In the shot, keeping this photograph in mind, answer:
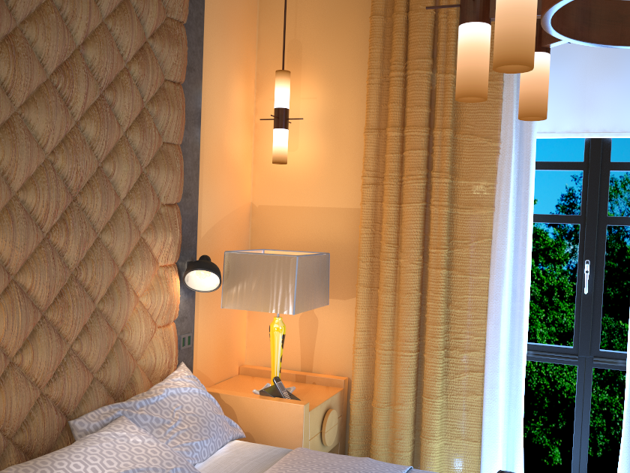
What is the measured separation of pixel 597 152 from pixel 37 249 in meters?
2.88

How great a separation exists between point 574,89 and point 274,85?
5.74 ft

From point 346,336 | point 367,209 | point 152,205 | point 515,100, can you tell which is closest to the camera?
point 152,205

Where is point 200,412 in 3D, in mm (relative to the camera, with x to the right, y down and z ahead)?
(-517, 795, 3002)

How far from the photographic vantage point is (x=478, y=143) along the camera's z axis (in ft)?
11.5

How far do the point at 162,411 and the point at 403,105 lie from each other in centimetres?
201

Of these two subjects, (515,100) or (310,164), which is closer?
(515,100)

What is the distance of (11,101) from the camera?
7.67 feet

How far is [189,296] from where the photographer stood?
346 cm

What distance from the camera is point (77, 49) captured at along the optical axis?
2.62 meters

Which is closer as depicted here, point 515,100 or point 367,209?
point 515,100

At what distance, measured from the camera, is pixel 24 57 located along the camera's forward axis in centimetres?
234

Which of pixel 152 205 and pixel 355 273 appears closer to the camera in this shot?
pixel 152 205

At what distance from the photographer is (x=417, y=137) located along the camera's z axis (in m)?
3.56

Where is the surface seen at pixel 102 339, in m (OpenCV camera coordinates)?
(-0.88, 0.43, 2.77)

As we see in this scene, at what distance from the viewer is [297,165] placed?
4066 millimetres

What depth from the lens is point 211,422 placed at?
118 inches

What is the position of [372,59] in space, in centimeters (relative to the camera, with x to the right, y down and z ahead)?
(32, -97, 367)

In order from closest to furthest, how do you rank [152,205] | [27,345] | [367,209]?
1. [27,345]
2. [152,205]
3. [367,209]

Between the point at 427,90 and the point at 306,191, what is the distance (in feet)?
3.13

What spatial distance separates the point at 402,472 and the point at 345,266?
1.44 m

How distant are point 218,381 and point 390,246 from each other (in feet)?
4.22

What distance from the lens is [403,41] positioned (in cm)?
361
